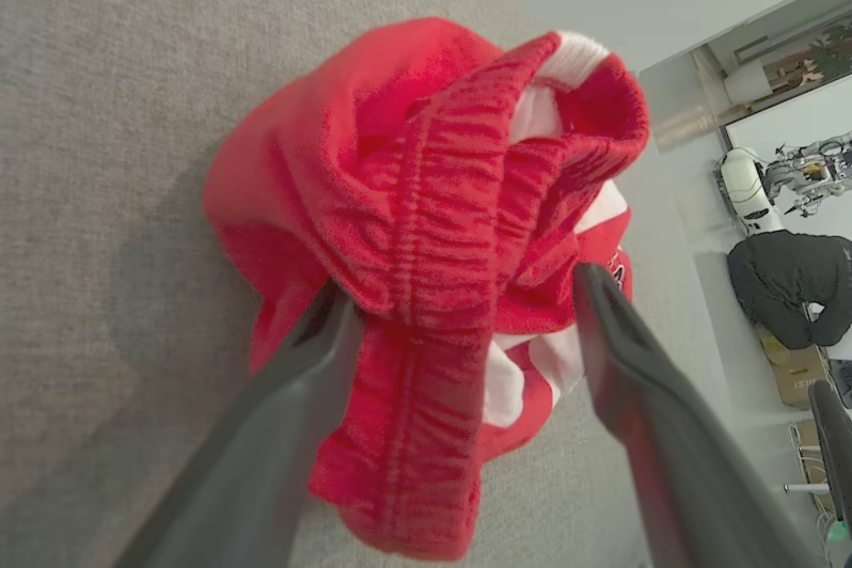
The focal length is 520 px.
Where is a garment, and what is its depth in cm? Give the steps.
Location: (793, 270)
Opposite edges: (801, 234), (814, 342)
Apparent span = √((814 - 801)² + (342 - 234)²) = 109 px
True span ≈ 49.1 cm
Depth = focal length · true span / apparent span = 520 · 49.1 / 109 = 234.2 cm
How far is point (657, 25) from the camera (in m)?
1.075
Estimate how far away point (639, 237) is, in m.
0.443
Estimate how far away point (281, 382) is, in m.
0.077
